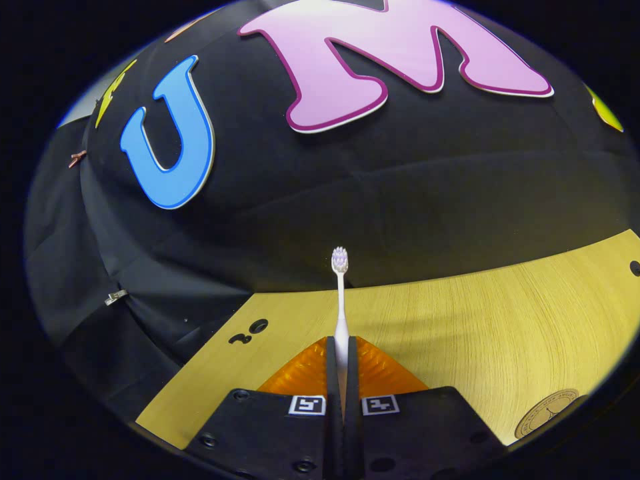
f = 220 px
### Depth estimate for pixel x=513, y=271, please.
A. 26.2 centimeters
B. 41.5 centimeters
A.

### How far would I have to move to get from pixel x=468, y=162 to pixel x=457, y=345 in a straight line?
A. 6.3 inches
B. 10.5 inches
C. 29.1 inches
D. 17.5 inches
B.

